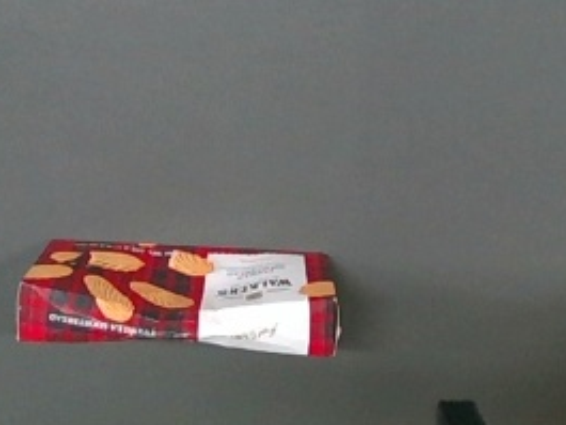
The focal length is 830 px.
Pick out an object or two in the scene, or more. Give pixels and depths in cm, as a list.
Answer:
- box (178, 297): 57.5 cm

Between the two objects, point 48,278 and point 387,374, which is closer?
point 48,278

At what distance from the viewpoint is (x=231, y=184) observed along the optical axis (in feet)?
2.08

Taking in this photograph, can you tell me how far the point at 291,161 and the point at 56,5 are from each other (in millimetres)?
212

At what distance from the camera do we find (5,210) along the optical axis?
63.4cm

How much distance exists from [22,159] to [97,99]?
0.07 metres

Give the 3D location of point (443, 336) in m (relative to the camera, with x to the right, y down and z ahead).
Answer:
(0.125, 0.096, 0.666)

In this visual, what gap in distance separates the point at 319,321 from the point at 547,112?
0.24 meters

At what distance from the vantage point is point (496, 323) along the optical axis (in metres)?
0.67

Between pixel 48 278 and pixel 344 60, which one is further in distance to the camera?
pixel 344 60

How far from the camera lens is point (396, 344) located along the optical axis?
66.6 cm

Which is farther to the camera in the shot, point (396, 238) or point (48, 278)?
point (396, 238)

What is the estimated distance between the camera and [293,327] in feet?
1.81

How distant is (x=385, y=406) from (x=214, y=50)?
0.31m

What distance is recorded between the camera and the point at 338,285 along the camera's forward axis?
65.4 cm

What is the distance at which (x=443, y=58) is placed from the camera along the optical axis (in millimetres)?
619

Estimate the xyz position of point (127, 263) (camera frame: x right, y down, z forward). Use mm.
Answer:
(-115, 37, 608)

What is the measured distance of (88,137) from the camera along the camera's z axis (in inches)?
24.55
